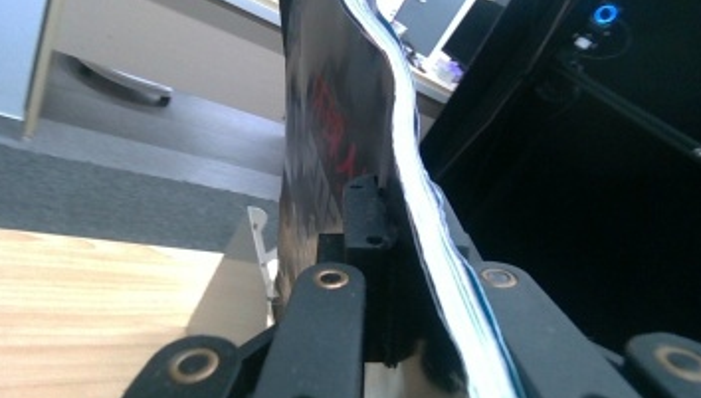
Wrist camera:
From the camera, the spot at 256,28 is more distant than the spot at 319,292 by 1.4 meters.
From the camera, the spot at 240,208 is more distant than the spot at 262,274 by 1.4 meters.
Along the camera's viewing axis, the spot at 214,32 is 1.4 meters out.
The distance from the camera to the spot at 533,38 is 1.5 meters.
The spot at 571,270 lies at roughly 1.4 meters from the camera.
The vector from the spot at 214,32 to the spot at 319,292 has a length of 1.5 meters.
